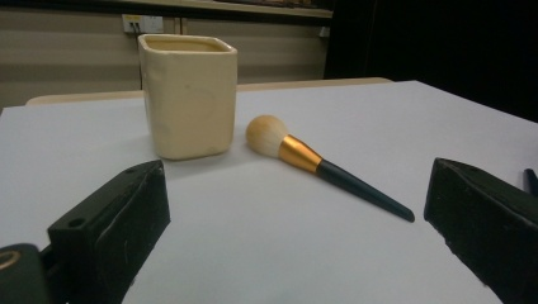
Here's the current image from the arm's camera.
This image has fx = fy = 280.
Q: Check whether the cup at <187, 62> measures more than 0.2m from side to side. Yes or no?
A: no
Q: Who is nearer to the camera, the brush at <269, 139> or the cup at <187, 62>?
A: the cup
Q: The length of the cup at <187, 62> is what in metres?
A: 0.131m
